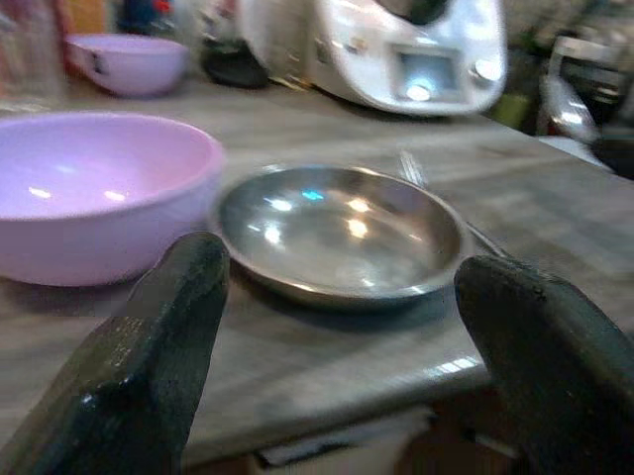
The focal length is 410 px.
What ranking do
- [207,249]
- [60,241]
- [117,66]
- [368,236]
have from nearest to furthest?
1. [207,249]
2. [60,241]
3. [368,236]
4. [117,66]

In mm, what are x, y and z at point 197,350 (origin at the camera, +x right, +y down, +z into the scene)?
(-24, 22, 77)

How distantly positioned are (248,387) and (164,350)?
0.402ft

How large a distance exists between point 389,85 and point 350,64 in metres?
0.061

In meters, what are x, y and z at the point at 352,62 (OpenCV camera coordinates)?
(0.041, -0.231, 0.535)

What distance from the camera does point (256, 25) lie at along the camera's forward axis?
65.0 centimetres

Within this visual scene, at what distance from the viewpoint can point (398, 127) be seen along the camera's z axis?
21.57 inches

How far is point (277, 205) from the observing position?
274mm

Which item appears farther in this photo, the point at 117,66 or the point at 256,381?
the point at 117,66

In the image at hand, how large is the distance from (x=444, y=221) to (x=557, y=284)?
194 millimetres

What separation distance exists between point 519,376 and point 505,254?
0.747 feet

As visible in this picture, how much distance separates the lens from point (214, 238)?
0.314 ft

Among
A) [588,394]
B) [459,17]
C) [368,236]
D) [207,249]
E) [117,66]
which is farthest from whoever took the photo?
[459,17]

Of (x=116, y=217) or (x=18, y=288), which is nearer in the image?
(x=116, y=217)

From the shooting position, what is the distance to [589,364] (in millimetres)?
61

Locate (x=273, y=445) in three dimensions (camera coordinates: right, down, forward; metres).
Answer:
(-0.020, 0.088, 0.168)

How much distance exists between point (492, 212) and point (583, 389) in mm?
306

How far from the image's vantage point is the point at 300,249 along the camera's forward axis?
255 millimetres

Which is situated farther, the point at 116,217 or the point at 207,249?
the point at 116,217

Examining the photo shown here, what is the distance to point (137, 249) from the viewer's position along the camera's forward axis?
185 millimetres

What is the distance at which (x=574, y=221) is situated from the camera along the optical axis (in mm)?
349

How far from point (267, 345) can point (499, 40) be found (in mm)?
625

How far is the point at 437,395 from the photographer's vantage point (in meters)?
0.193
